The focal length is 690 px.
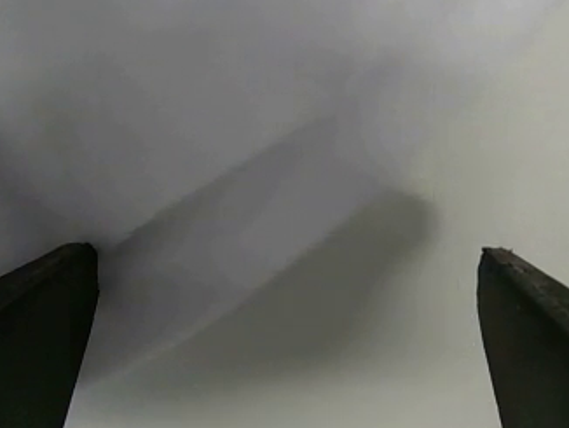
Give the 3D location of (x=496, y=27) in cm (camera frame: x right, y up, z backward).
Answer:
(4.6, 4.0, -14.4)

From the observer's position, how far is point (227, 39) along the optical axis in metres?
0.14

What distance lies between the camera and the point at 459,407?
0.21 m

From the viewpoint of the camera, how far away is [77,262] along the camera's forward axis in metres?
0.14

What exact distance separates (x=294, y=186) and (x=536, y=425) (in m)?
0.07

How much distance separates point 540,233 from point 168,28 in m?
0.11

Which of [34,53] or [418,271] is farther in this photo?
[418,271]

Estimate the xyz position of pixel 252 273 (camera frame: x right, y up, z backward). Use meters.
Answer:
(-0.008, -0.014, -0.168)

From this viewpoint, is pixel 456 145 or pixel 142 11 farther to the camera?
pixel 456 145

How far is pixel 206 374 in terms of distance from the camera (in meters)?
0.18

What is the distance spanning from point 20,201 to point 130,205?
0.074 feet

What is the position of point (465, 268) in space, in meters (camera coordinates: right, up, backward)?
(0.048, -0.014, -0.180)

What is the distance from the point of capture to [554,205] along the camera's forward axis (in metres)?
0.17

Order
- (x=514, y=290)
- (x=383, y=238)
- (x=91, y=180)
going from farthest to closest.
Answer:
(x=383, y=238) > (x=91, y=180) > (x=514, y=290)

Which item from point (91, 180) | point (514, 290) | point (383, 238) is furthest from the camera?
point (383, 238)

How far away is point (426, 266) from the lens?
177mm

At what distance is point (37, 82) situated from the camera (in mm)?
133

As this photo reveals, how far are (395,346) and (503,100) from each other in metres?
0.07

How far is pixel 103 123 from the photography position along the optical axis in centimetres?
14.0

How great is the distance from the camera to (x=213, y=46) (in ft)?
0.44

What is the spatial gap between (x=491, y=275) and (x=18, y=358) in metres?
0.09

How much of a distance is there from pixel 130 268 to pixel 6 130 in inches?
1.66
